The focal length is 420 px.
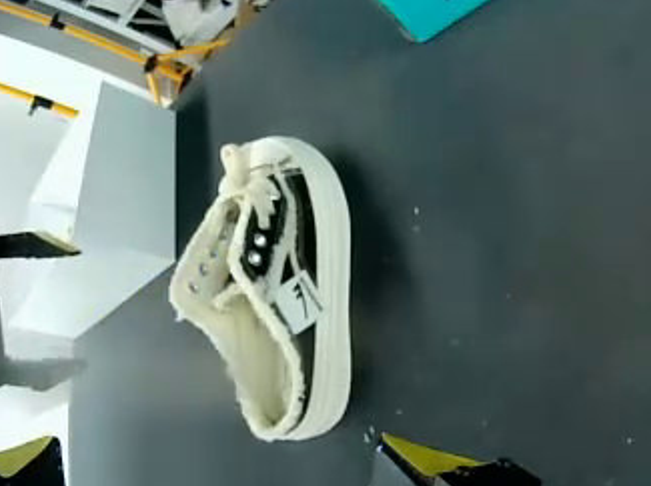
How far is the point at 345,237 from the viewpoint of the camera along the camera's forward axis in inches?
12.86

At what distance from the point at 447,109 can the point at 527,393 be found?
0.696ft

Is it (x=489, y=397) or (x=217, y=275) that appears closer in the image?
(x=489, y=397)

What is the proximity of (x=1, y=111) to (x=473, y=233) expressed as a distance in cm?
206.4

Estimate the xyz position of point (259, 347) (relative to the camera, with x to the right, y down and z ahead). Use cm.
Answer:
(-4.8, 7.8, 30.7)

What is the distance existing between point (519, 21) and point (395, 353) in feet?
0.924

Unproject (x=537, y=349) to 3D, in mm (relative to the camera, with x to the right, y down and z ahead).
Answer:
(130, 57, 225)

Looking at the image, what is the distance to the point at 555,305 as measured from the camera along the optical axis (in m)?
0.225

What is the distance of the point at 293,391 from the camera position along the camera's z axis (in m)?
0.269

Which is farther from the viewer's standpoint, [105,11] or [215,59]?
[105,11]

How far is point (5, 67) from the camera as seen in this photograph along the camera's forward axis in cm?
154.7

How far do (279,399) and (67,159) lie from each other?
2.026 ft

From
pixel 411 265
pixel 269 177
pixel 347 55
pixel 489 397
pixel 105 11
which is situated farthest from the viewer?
pixel 105 11

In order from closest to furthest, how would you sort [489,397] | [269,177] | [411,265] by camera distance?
[489,397] < [411,265] < [269,177]

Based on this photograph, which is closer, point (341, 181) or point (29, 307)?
point (341, 181)

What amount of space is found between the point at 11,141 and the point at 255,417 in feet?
6.185

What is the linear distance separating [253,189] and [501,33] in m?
0.246

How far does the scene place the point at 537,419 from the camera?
8.25 inches

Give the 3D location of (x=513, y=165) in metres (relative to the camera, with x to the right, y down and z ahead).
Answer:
(0.132, -0.055, 0.269)

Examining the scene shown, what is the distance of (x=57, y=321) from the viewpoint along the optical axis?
0.594m

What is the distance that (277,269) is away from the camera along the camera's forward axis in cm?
29.2

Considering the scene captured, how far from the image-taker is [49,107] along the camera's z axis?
1.281 metres

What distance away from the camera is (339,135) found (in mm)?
387
